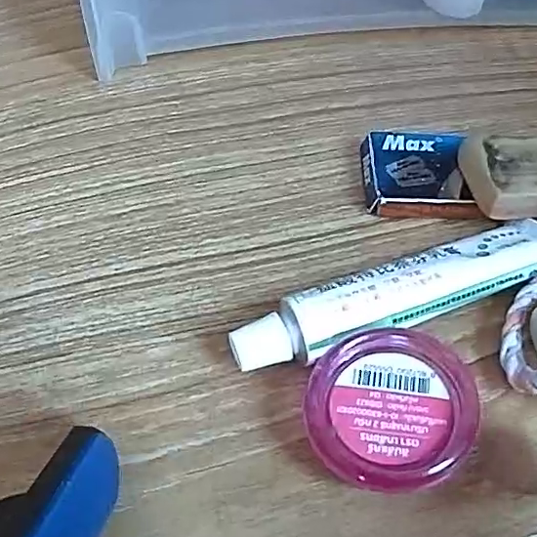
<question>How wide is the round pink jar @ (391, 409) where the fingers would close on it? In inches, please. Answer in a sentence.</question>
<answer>The estimated width of the round pink jar @ (391, 409) is 1.4 in.</answer>
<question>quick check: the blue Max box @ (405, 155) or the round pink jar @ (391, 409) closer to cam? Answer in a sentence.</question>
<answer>The nearer to the camera, of the blue Max box @ (405, 155) and the round pink jar @ (391, 409), is the round pink jar.</answer>
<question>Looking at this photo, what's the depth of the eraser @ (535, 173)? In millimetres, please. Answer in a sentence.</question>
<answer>Measured from the camera, the eraser @ (535, 173) is 151 mm away.</answer>
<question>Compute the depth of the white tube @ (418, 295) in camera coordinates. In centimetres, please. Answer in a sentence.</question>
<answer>Seen from the camera, the white tube @ (418, 295) lies at a depth of 13.2 cm.</answer>
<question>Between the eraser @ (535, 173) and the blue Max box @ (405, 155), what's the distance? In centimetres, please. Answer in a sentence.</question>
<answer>The 3D distance between the eraser @ (535, 173) and the blue Max box @ (405, 155) comes to 3.7 cm.</answer>
